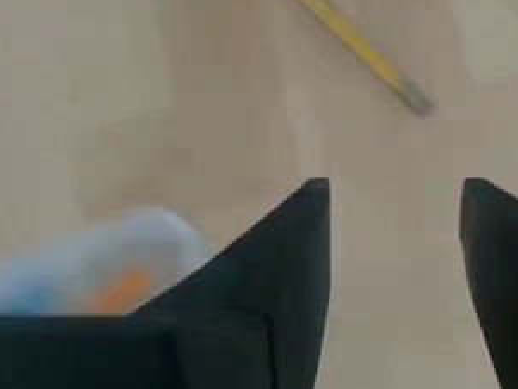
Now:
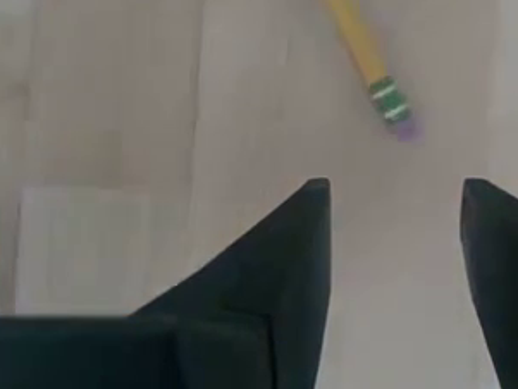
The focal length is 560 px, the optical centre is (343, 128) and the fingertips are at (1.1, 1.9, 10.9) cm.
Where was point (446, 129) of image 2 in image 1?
[455, 118]
